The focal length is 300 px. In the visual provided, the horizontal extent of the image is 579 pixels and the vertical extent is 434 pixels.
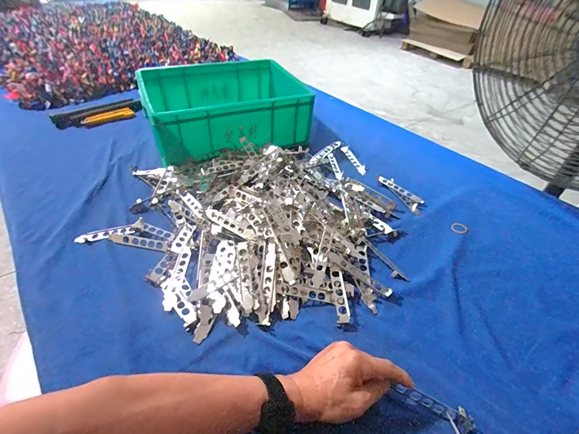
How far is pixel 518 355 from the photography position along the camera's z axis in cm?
43.5

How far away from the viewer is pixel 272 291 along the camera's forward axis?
1.563ft

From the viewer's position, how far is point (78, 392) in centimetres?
21.6

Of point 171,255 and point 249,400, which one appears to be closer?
point 249,400

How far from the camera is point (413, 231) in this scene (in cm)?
62.4

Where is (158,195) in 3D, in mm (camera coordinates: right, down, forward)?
(-289, -46, 663)

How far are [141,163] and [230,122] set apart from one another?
244mm

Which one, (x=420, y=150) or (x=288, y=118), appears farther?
(x=420, y=150)

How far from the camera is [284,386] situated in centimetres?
33.9

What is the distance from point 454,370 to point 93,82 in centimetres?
134.7

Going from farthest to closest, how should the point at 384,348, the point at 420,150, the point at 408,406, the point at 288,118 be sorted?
the point at 420,150, the point at 288,118, the point at 384,348, the point at 408,406

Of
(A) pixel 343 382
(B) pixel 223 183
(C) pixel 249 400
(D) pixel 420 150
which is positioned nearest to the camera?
(C) pixel 249 400

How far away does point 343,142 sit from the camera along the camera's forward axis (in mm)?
897

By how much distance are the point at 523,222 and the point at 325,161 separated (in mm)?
476

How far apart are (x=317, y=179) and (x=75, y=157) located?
0.617m

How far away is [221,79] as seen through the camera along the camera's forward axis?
94.7 cm

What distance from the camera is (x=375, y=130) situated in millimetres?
993

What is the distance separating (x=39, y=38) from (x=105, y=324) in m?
1.662

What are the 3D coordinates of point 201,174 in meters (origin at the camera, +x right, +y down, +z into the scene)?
(-0.196, -0.094, 0.670)

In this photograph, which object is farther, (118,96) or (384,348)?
(118,96)

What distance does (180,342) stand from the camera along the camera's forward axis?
1.417 feet

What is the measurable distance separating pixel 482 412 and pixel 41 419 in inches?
18.11

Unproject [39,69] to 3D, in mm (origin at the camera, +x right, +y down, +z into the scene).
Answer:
(-935, -554, 1129)
